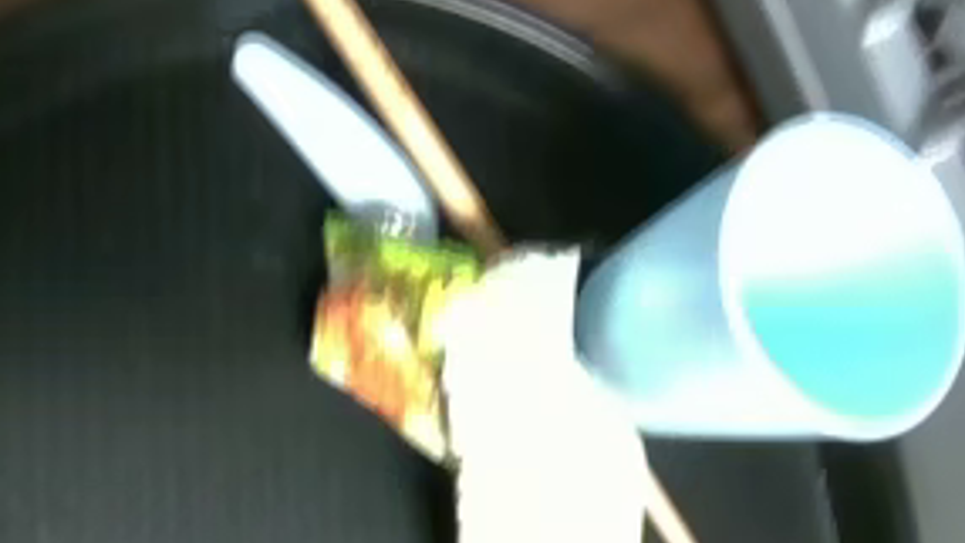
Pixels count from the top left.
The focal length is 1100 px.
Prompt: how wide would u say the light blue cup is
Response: 9.4 cm

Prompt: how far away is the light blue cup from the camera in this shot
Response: 32.0 cm

